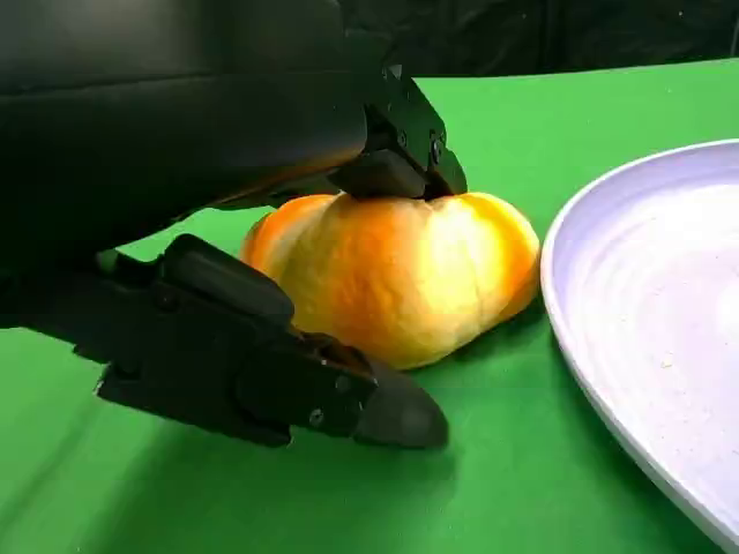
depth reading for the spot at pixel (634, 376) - 127 mm
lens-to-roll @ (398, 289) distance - 123 mm
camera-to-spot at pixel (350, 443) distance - 126 mm
